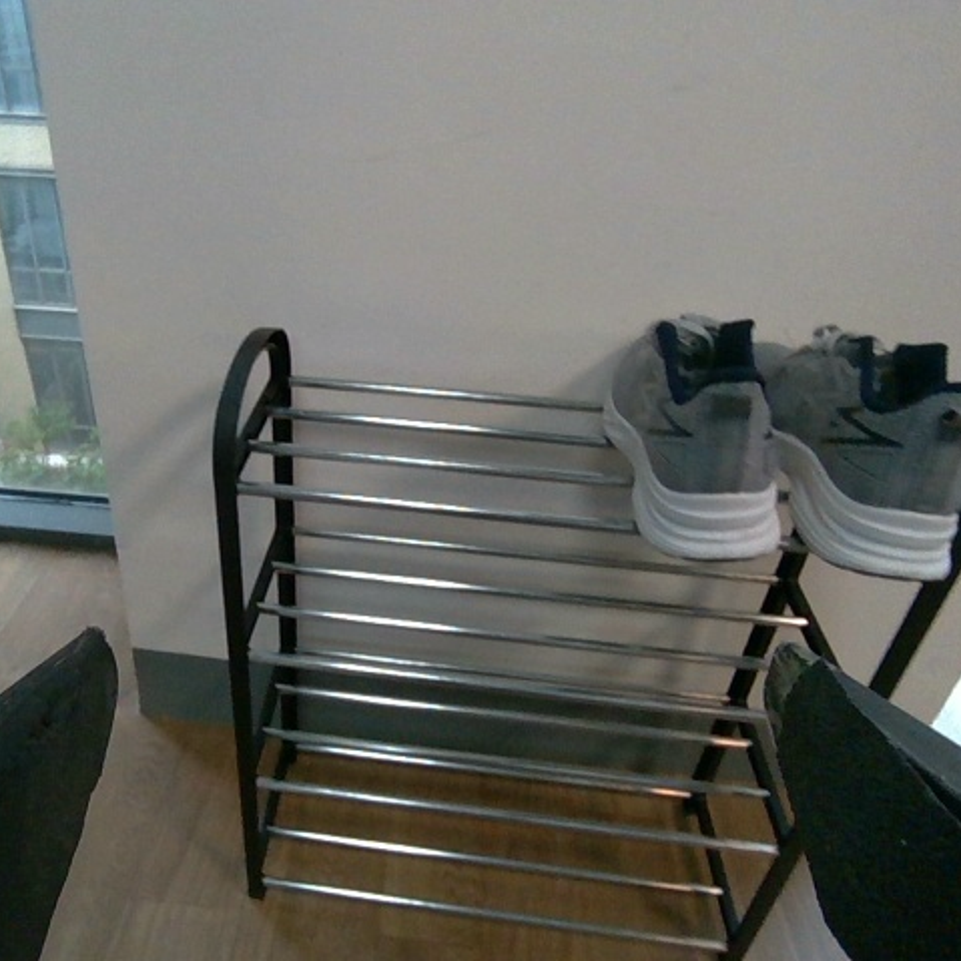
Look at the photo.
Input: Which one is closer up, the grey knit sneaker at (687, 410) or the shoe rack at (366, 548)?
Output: The grey knit sneaker
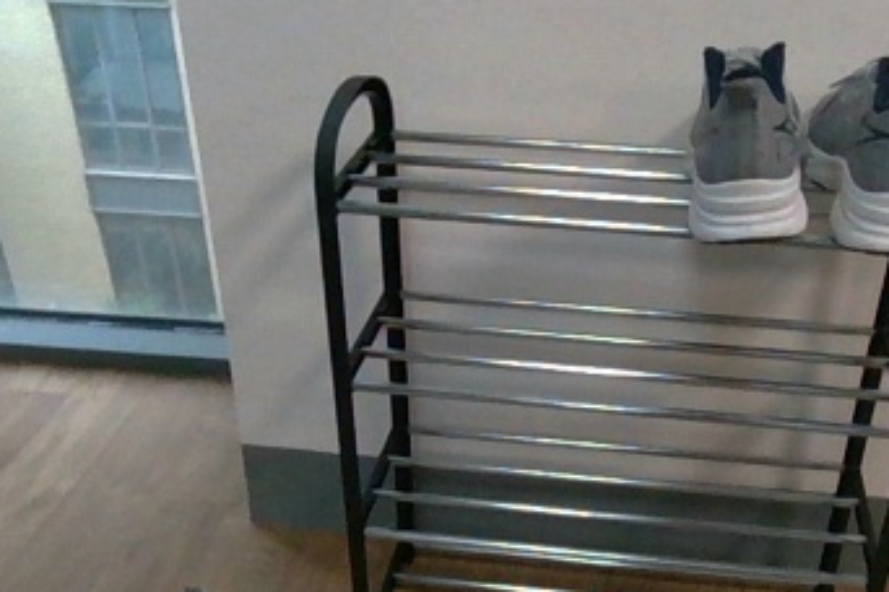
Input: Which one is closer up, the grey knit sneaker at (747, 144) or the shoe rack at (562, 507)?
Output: The grey knit sneaker
